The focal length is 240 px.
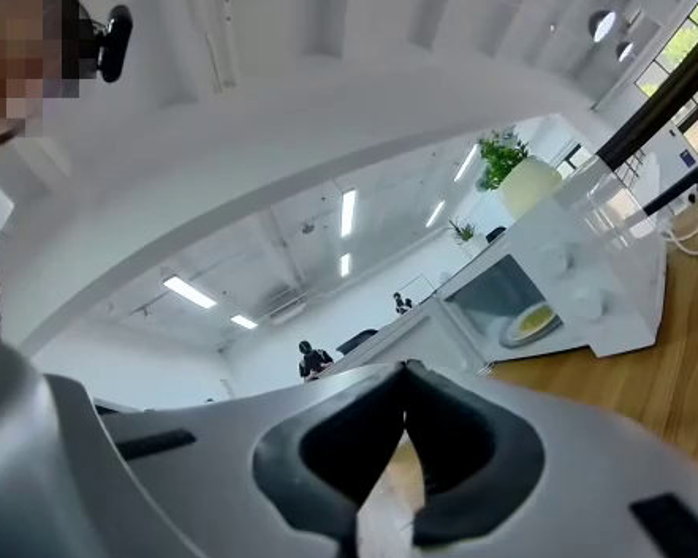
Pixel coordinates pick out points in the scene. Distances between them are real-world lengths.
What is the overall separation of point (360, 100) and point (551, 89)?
4024 mm

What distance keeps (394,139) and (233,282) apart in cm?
381.2

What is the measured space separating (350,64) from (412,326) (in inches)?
111.36

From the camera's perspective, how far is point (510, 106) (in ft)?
7.078

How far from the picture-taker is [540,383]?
32.1 cm

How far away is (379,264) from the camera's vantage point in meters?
6.139

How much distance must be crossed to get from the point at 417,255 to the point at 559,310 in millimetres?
5864

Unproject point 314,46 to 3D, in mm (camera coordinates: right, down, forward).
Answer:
(-523, -2391, 1885)

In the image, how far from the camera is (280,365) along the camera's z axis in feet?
18.381

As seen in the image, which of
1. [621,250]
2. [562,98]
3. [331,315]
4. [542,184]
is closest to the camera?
[621,250]

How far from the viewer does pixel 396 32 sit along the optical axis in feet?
6.320

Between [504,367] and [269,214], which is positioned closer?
[504,367]

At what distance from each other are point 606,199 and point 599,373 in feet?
0.868

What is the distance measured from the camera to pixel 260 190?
4.890 feet

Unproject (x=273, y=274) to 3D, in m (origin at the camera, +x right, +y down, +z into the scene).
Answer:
(-1.514, -0.078, 4.859)

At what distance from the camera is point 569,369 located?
0.924 feet

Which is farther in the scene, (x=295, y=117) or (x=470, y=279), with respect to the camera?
(x=295, y=117)

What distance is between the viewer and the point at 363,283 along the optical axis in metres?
6.048

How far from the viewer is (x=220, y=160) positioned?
1519mm

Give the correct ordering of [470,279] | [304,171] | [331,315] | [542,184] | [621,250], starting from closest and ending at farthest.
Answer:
[621,250]
[542,184]
[470,279]
[304,171]
[331,315]

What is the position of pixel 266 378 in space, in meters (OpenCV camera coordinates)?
(-1.954, 2.306, 5.556)

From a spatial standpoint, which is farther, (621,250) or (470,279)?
(470,279)

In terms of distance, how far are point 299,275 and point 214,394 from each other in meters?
3.149
